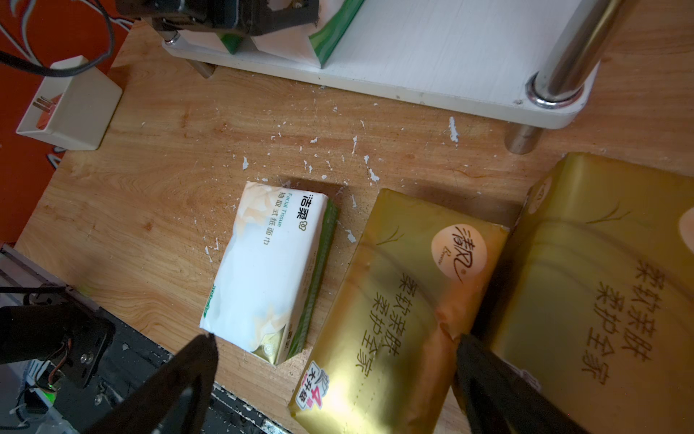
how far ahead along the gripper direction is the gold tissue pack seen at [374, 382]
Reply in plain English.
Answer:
Counting only the direction the gripper points, the gold tissue pack seen at [374, 382] is ahead of the jaw tips by 2.0 cm.
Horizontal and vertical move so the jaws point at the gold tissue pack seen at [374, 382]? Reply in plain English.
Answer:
Aligning the claw with the gold tissue pack seen at [374, 382] in the gripper's own frame takes 1.9 cm to the right and 5.2 cm down.
